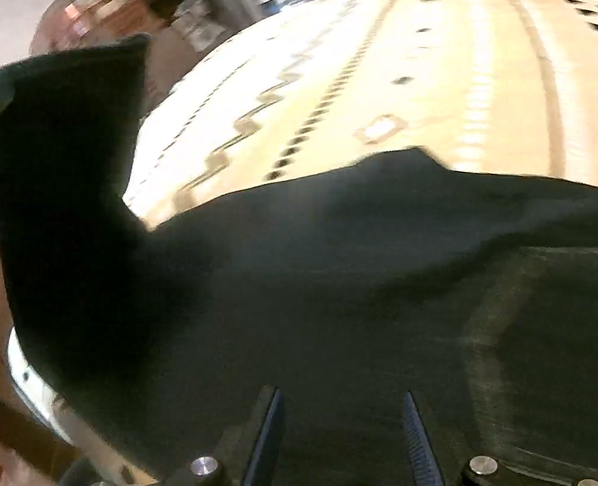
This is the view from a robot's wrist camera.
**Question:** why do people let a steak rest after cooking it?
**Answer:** resting helps the meat hold on to its juices when you cut it.

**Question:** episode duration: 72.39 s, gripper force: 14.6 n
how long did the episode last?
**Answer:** 72.39 s

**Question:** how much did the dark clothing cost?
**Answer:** can't tell from the photo

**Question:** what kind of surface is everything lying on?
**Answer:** it's a pale yellowish patterned cloth with zigzags and rows of dark marks.

**Question:** Depth to pixel [441, 232], please. In cm, please. Answer in JSON.
**Answer:** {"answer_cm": 21.8}

**Question:** Is the dark denim pants at pixel [406, 312] less than 32 cm out from the lens? Answer in JSON.
**Answer:** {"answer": true}

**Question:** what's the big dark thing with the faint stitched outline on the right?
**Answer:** it looks like a piece of dark clothing, probably a pair of pants.

